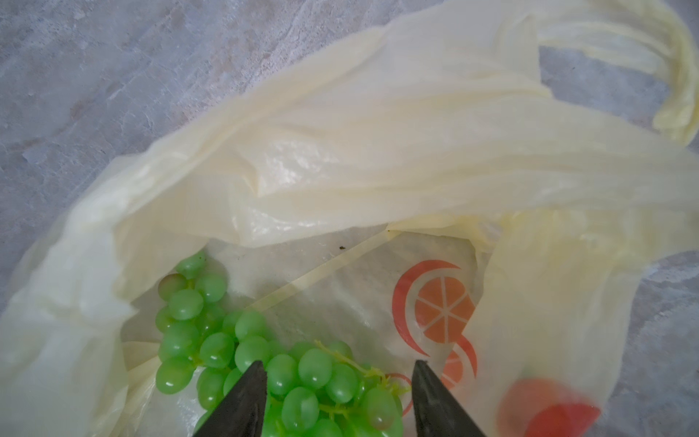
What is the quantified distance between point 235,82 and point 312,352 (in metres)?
0.20

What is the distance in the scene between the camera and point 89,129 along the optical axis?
0.19 metres

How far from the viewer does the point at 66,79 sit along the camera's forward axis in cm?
19.4

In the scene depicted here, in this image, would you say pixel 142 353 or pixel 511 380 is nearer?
pixel 511 380

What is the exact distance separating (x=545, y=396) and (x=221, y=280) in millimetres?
189

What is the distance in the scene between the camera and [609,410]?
180mm

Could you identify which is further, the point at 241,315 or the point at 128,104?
the point at 128,104

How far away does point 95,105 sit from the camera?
19.2cm

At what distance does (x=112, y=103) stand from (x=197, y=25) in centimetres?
9.0

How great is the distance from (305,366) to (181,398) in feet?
0.34

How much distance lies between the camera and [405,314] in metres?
0.18

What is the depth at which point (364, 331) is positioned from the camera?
18.0 centimetres

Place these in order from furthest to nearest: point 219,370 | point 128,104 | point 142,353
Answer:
point 128,104 > point 142,353 > point 219,370

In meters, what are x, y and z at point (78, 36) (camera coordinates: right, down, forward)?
(-0.210, -0.148, 0.198)

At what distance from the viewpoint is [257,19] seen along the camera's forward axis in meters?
0.21

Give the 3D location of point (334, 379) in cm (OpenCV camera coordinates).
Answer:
(-0.2, 7.8, 13.9)

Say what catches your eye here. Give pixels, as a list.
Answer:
- bag handle (677, 75)

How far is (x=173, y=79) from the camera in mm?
199
